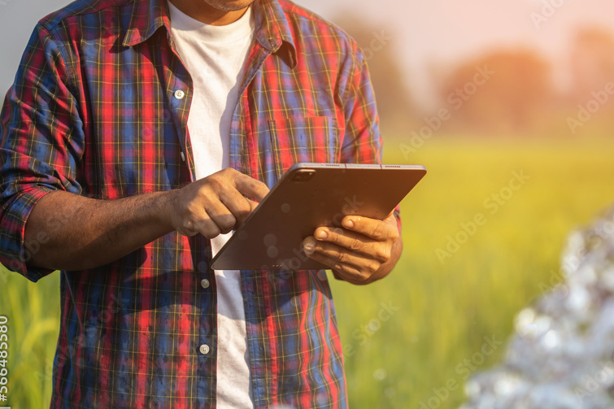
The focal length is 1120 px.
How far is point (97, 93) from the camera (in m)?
1.33
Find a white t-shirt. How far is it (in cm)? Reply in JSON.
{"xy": [210, 158], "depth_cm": 136.8}
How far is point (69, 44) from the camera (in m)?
1.33
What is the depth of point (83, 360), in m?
1.34
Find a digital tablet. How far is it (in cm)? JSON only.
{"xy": [312, 211], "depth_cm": 116.7}
